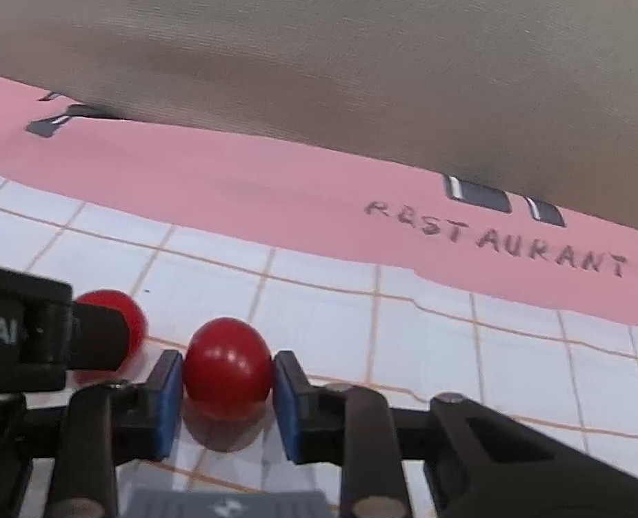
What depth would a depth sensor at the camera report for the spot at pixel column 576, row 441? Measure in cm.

18.3 cm.

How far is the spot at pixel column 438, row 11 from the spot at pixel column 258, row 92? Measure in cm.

13.4 cm.

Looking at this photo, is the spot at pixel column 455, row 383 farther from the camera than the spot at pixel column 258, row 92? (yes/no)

No.

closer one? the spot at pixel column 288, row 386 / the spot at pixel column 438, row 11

The spot at pixel column 288, row 386.

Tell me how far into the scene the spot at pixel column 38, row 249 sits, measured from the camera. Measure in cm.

20.9 cm.

